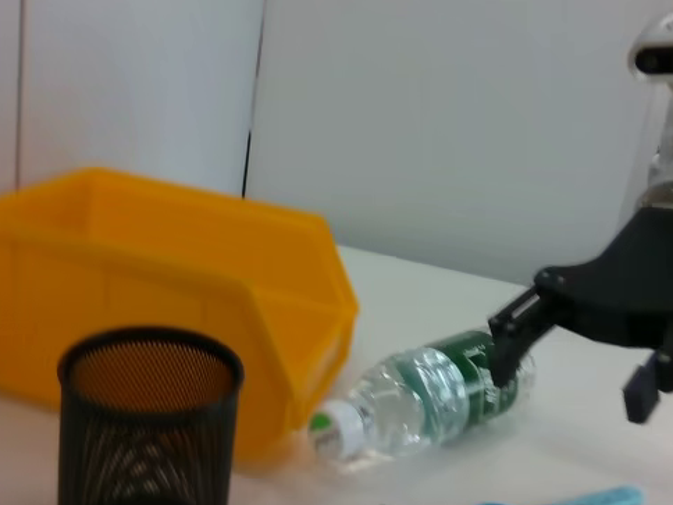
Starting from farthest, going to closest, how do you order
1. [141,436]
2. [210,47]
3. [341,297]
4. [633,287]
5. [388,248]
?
[388,248] > [210,47] > [341,297] > [633,287] > [141,436]

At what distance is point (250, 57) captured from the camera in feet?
2.922

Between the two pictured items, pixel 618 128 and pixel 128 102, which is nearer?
pixel 128 102

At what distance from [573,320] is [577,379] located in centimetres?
22.9

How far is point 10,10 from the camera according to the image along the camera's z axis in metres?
0.501

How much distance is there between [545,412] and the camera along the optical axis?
0.615 meters

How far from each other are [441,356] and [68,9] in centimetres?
33.3

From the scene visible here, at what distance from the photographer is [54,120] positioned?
0.570 meters

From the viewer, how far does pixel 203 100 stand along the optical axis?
2.633 ft

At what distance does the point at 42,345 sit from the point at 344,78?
0.491 m

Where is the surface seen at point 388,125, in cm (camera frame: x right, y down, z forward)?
(5.5, -13.4, 89.8)

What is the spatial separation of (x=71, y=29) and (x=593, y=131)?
1.698ft

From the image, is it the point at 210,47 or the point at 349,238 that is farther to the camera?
the point at 349,238

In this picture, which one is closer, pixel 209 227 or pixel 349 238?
pixel 209 227

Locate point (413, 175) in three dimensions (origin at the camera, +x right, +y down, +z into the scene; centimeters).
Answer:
(8.2, -8.2, 90.8)

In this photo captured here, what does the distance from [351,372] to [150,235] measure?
7.01 inches

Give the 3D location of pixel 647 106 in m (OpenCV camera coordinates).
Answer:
(0.298, -0.141, 0.833)

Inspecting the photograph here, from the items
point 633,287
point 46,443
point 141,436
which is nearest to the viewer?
point 141,436

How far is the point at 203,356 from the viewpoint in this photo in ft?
1.351

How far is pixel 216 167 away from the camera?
0.871m

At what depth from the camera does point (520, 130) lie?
34.08 inches

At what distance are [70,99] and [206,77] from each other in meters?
0.228

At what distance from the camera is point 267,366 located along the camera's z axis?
1.513 ft
